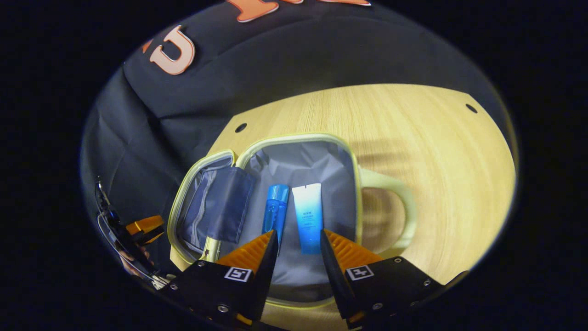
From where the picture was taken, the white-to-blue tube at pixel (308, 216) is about 20 centimetres away.
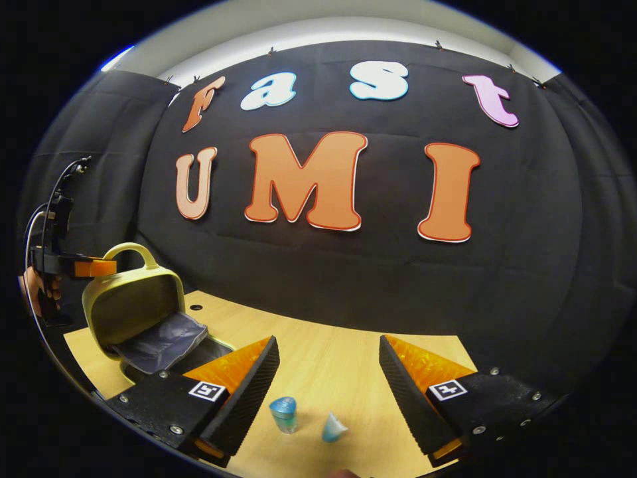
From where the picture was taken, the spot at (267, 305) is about 69 centimetres away.
